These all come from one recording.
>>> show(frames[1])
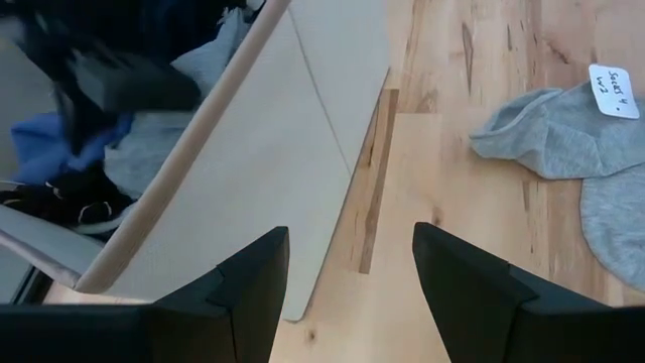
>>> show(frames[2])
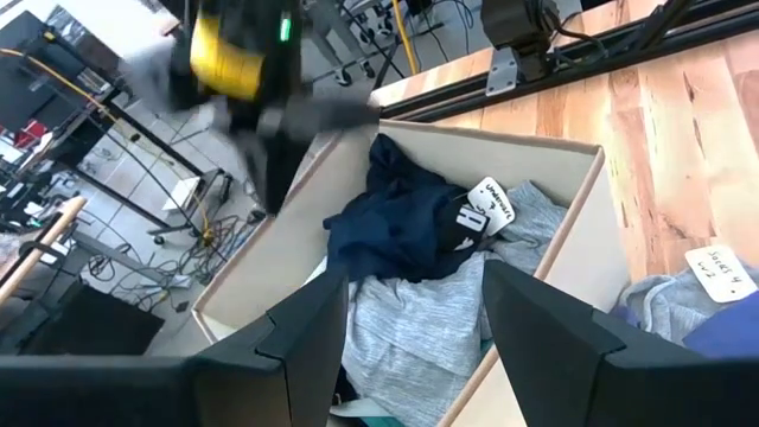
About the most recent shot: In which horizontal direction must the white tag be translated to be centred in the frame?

left

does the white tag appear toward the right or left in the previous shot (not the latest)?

right

